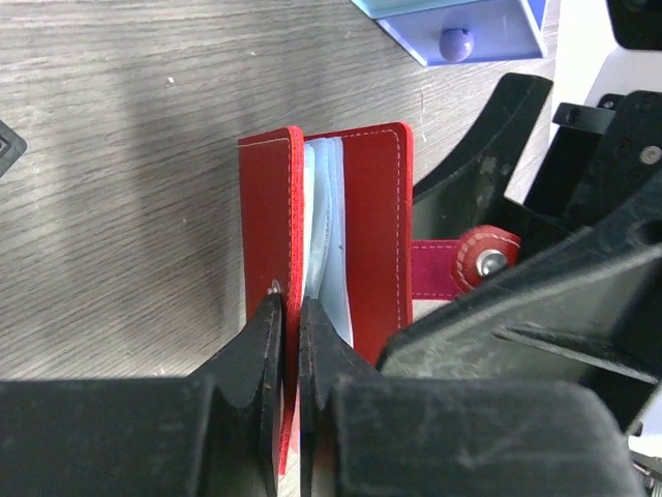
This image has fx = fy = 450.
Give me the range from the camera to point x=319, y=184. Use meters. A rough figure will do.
approx. 0.14 m
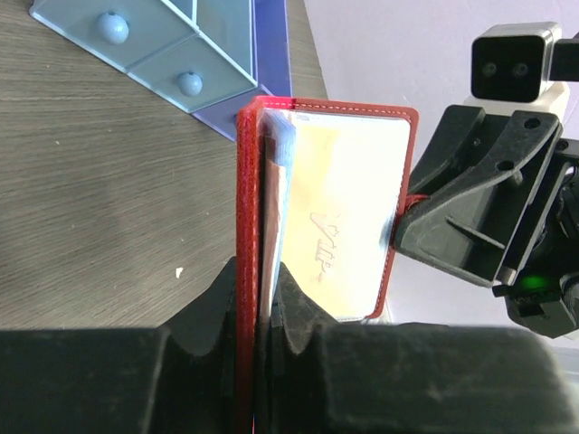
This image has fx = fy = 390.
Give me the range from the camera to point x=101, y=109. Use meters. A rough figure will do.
approx. 0.27 m
